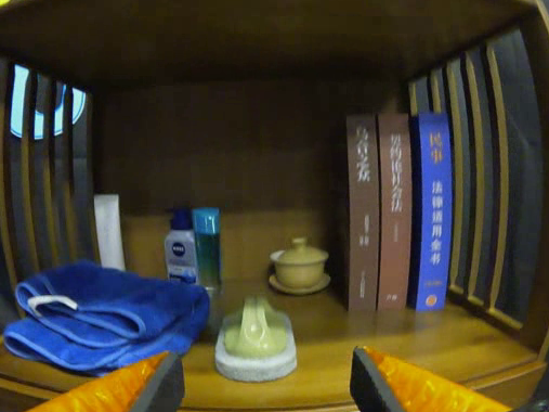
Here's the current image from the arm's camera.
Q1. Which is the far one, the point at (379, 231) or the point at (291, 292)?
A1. The point at (291, 292).

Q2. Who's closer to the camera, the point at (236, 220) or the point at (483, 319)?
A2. The point at (483, 319).

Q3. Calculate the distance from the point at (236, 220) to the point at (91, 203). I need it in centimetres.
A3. 23.5 centimeters.

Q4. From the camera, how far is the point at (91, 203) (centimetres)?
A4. 50.0 centimeters.

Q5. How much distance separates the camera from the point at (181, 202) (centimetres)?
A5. 56.1 centimeters.

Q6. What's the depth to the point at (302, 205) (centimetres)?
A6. 56.5 centimeters.

